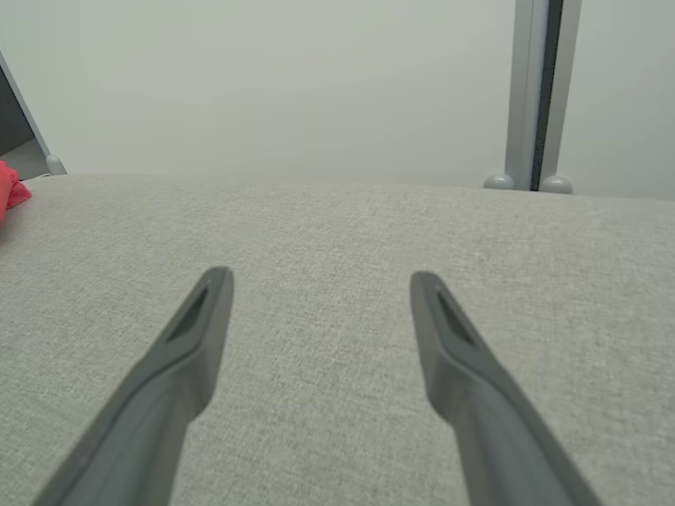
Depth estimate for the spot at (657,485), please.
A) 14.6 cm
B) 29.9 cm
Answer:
A)
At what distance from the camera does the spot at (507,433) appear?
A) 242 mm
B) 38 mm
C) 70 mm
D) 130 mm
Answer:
C)
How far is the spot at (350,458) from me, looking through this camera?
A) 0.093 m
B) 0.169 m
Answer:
B)
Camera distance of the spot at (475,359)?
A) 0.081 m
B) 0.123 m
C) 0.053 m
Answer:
A)
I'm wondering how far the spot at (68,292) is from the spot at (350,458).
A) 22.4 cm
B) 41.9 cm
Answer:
A)
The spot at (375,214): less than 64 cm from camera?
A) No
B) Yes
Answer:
B)
